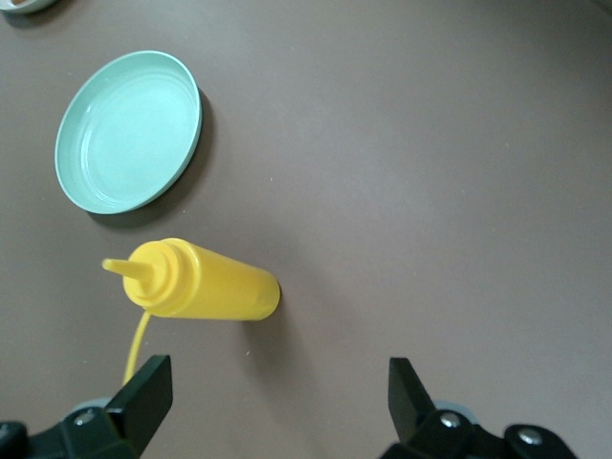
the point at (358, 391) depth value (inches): 12
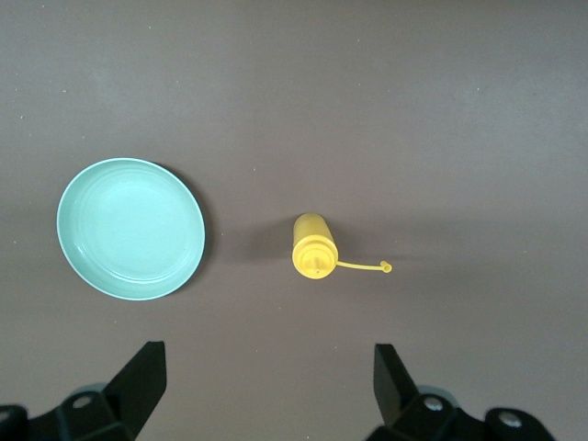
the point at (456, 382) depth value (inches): 22
